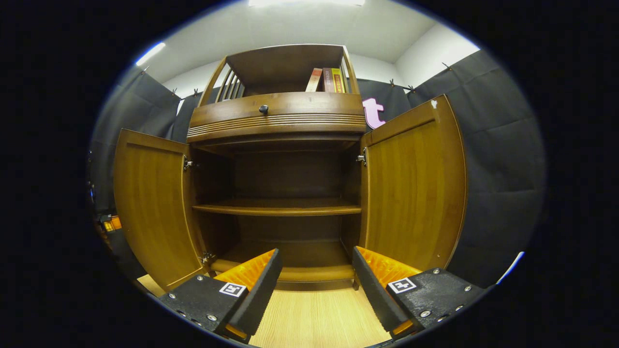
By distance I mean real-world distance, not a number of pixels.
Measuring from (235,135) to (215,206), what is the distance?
0.285 meters

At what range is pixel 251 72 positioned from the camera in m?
0.642

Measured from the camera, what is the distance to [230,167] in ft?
2.362

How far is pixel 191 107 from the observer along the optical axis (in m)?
0.892

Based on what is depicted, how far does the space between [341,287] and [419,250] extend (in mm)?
440

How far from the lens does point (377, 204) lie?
335mm

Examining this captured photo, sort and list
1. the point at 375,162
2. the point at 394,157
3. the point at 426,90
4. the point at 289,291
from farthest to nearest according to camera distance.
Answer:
the point at 426,90, the point at 289,291, the point at 375,162, the point at 394,157

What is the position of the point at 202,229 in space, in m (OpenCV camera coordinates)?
(-0.412, 0.225, 0.450)

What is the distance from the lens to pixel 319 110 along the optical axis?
1.332 feet

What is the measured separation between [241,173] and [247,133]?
423 mm

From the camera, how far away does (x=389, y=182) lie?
0.292m

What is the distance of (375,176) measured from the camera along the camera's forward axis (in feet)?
1.139

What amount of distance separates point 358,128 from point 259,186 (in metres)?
0.572

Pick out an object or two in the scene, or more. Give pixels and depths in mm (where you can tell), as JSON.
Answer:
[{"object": "pale wood floor", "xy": [319, 314]}, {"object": "dark knob", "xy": [263, 109], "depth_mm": 379}, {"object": "shelf", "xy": [278, 209], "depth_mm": 450}]

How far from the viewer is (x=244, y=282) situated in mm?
81

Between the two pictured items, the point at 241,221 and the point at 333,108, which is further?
the point at 241,221

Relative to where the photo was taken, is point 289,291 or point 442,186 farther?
point 289,291

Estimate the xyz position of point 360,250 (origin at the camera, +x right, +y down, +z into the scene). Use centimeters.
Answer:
(4.9, 8.3, 13.4)
